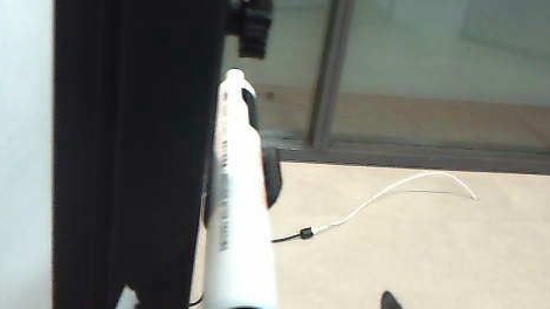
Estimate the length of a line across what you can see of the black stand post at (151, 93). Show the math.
True size ≈ 3.8 cm
Endpoints: (54, 91), (216, 95)
Size in pixels = √((216 - 54)² + (95 - 91)²) = 162 px
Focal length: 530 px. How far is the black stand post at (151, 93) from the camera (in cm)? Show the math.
Distance = focal length × true size / size in pixels = 530 × 3.8 / 162 = 12.4 cm
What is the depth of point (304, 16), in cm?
160.8
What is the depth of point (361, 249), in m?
1.477
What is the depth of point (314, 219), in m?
1.554
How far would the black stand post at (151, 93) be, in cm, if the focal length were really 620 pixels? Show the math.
Distance = focal length × true size / size in pixels = 620 × 3.8 / 162 = 14.5 cm
